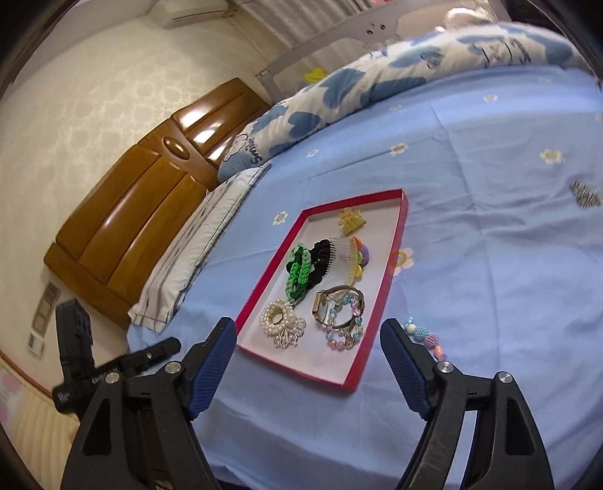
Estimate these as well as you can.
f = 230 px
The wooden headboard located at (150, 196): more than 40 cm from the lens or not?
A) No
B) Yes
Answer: B
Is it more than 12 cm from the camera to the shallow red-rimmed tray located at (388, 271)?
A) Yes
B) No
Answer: A
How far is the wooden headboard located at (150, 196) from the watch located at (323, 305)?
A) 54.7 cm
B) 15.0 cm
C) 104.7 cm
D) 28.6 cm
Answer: C
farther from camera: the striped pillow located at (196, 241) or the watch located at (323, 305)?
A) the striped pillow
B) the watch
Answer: A
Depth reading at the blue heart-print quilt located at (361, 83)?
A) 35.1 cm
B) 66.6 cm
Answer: B
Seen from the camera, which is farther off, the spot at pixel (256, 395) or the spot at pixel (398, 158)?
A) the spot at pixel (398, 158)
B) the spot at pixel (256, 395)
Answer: A
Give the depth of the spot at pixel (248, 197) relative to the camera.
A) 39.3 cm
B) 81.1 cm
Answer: B
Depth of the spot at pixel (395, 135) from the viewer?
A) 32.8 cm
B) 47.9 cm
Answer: B
